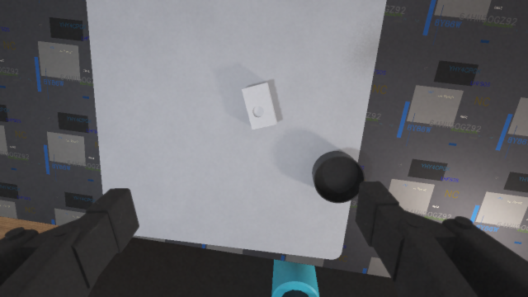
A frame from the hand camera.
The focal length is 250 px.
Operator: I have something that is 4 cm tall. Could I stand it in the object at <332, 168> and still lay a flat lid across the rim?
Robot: no
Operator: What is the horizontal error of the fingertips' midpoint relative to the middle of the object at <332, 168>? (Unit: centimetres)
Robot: ~13 cm
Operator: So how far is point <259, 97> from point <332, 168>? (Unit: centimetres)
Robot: ~17 cm
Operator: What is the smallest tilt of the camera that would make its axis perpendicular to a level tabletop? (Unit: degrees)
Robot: ~15°
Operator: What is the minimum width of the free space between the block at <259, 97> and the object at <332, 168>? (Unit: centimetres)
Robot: ~9 cm
